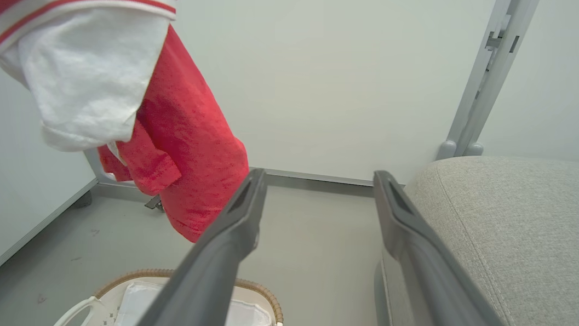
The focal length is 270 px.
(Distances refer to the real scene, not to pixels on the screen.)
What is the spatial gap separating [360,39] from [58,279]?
2.795ft

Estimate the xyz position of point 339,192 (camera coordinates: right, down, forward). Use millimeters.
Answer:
(159, 95, 854)

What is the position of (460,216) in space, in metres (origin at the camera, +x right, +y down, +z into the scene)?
(0.213, 0.068, 0.322)

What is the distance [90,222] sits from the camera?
75.3cm

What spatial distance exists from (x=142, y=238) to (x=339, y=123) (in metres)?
0.581

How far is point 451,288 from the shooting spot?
2.35 inches

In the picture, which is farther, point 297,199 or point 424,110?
point 297,199

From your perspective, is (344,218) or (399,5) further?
(344,218)

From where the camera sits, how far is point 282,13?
581mm

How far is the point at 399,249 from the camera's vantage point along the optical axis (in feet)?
0.264

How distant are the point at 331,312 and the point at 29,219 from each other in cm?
67.7

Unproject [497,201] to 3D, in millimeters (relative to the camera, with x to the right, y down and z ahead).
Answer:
(258, 48, 315)

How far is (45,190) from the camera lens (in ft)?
2.067

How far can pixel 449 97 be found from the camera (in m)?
0.610

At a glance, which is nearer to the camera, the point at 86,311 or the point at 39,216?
the point at 86,311

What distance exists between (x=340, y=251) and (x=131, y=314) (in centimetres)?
44.2

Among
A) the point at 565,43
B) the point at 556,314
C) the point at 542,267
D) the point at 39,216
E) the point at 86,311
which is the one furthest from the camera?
the point at 39,216

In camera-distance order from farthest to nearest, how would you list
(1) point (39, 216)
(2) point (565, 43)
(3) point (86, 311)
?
(1) point (39, 216) > (2) point (565, 43) > (3) point (86, 311)

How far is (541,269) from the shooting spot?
0.770 feet

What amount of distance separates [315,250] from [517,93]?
0.609 metres

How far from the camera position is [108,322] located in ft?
1.448

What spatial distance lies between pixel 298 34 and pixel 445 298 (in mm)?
628

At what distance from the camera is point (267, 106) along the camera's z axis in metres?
0.712
